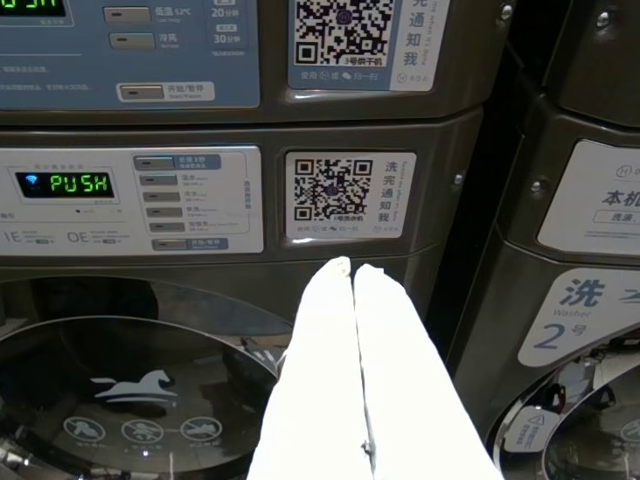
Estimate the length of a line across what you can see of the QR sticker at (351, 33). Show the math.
True span: about 6.3 cm
Opposite edges: (294, 33), (391, 33)
Span in the image = 391 - 294 = 97 px
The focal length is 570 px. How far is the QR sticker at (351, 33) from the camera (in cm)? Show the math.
Depth = focal length * true span / span in the image = 570 * 6.3 / 97 = 37.0 cm
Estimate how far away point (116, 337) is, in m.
0.62
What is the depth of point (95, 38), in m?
0.36
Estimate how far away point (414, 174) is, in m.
0.46
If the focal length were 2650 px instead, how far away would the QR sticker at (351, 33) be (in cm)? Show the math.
Depth = focal length * true span / span in the image = 2650 * 6.3 / 97 = 172.1 cm
